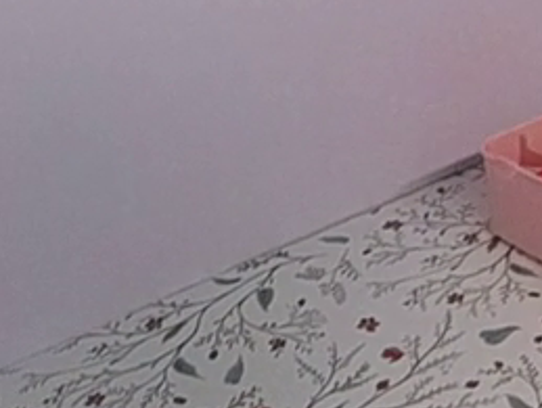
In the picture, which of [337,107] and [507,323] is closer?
[507,323]

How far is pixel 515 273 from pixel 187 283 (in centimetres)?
28.2

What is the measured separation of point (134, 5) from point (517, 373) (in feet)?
1.245

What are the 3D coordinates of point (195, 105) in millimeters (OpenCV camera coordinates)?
(-59, -79, 564)

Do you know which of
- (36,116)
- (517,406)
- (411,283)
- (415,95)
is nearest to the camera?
(517,406)

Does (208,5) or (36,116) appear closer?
(36,116)

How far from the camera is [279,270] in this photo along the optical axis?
61.9 cm

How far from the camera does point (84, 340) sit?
570 millimetres

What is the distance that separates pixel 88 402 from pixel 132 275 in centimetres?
12.7

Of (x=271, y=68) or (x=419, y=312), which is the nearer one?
(x=419, y=312)

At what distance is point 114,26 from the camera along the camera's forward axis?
50.9 cm

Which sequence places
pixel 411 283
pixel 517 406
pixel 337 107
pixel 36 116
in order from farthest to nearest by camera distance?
pixel 337 107
pixel 411 283
pixel 36 116
pixel 517 406

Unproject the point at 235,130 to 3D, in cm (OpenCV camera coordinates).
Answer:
(-2.9, -6.1, 59.2)

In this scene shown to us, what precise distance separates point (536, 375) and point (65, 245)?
1.205 feet

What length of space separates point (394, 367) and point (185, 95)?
0.859 feet

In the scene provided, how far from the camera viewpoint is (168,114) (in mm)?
555

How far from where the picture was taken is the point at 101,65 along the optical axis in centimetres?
51.4

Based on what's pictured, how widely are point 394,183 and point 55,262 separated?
33.6 cm

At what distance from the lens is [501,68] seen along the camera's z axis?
71.8 centimetres

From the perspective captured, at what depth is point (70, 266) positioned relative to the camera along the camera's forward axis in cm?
55.6

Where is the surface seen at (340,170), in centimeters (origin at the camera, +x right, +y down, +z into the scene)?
(6.4, -3.1, 66.1)

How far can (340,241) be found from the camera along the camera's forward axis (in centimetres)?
64.4

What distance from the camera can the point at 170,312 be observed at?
586 millimetres
